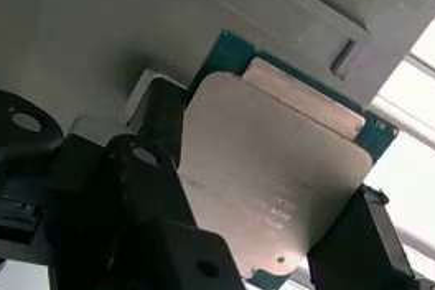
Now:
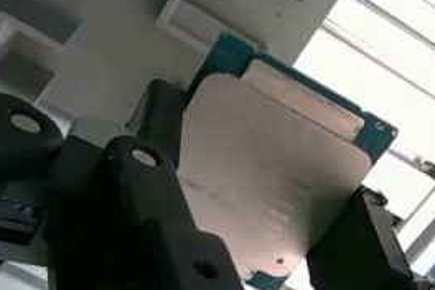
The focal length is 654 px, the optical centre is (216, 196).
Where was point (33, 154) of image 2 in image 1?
on the gripper
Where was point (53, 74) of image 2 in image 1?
out of view
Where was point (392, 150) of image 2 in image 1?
out of view
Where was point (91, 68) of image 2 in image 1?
hidden
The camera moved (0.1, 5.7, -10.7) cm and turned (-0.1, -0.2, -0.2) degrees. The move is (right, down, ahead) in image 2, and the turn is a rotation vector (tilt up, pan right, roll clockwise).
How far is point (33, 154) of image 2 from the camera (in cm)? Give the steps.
Match in image 1: it moves with the camera, so can't triangulate
Estimated depth ≈ 9.9 cm
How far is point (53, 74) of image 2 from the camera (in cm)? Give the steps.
Match in image 1: out of view, so can't triangulate
Estimated depth ≈ 35.2 cm
